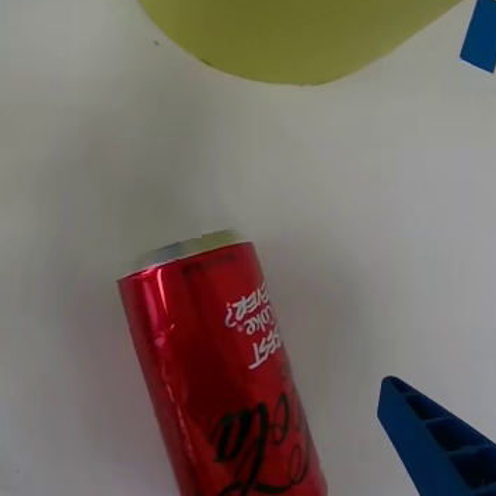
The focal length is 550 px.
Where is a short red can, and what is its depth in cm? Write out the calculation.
Pixel: (224, 394)
Edge pixels: (158, 419), (293, 379)
Size in the image = sqrt((293 - 158)^2 + (419 - 379)^2) = 141 px
Real size ≈ 4.9 cm
Distance from the camera = focal length * real size / size in the image = 550 * 4.9 / 141 = 19.1 cm
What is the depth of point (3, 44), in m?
0.237
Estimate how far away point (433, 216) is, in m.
0.251
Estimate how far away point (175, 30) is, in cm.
23.5
